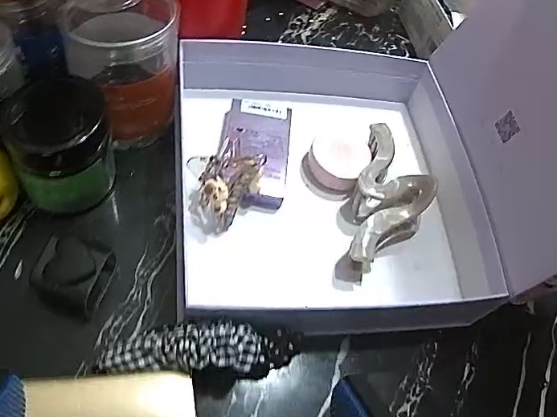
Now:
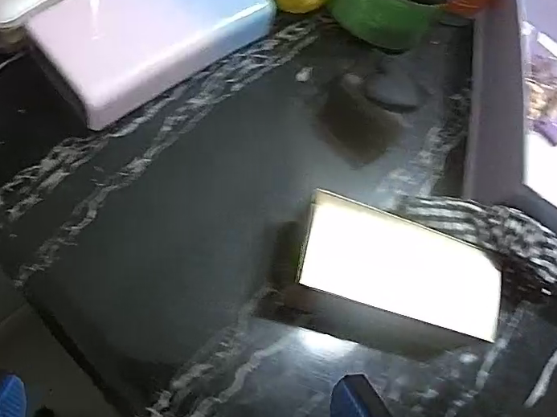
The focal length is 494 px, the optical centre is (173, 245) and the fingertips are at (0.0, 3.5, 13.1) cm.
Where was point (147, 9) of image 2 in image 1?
out of view
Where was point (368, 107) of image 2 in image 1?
[58, 289]
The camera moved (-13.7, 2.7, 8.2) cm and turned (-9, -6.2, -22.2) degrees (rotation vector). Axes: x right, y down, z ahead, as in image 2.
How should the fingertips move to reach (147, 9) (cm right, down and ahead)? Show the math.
Same point in image 1: out of view, so can't triangulate
Estimated depth ≈ 23.3 cm
Right of the camera ≈ -1.3 cm
Down from the camera ≈ -12.2 cm
Offset = (right, down, depth) - fingertips = (-1.3, -12.2, 23.3) - (0.0, 3.5, 13.1) = (-1.3, -15.7, 10.2) cm
Between the fingers? no
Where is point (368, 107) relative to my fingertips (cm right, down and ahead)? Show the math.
Same point in image 1: (58, 289)
Lens distortion: too large to triangulate
Estimated depth ≈ 23.0 cm
Right of the camera ≈ 9.9 cm
Down from the camera ≈ -7.1 cm
Offset = (right, down, depth) - fingertips = (9.9, -7.1, 23.0) - (0.0, 3.5, 13.1) = (9.9, -10.6, 9.9) cm
Between the fingers? no
